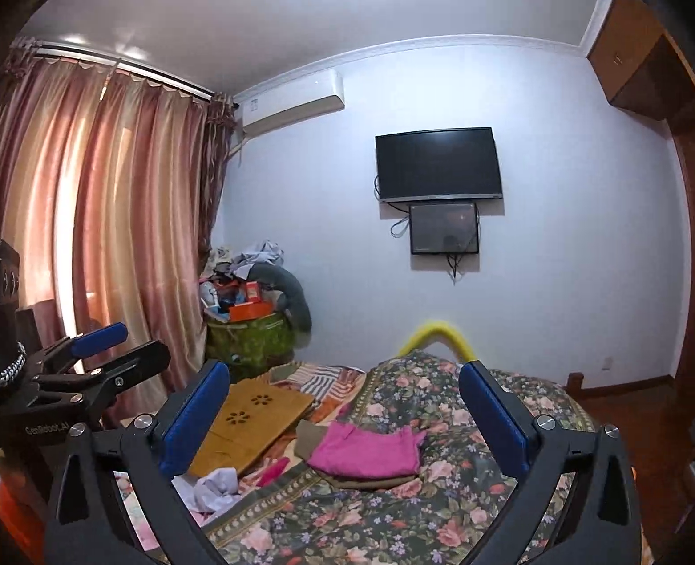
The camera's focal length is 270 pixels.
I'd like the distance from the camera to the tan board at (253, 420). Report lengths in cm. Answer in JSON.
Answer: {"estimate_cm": 75.1}
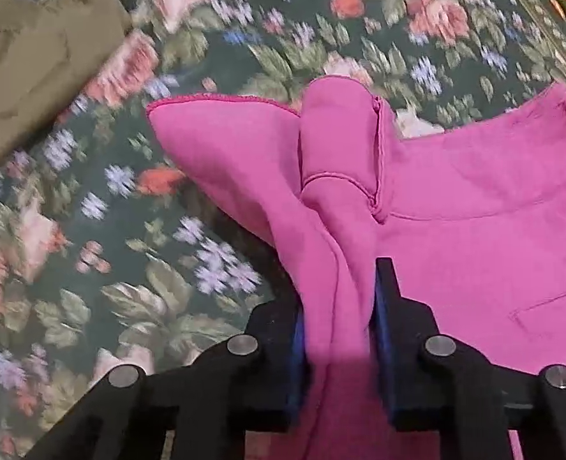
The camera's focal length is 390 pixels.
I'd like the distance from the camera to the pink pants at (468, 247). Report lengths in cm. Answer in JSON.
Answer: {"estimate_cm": 14.4}
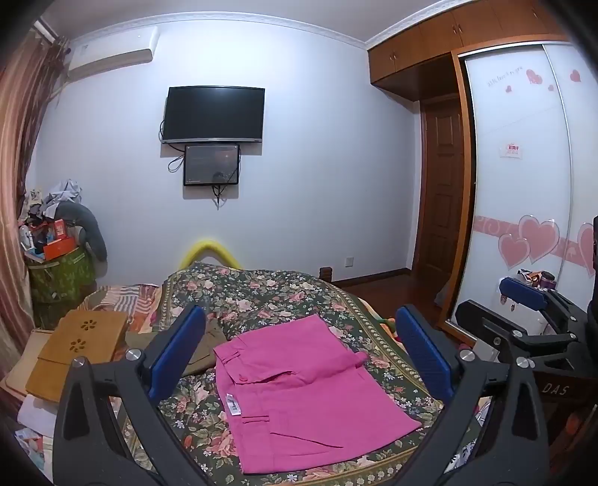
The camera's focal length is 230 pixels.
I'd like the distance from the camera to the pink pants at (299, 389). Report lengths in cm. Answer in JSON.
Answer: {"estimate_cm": 41.2}
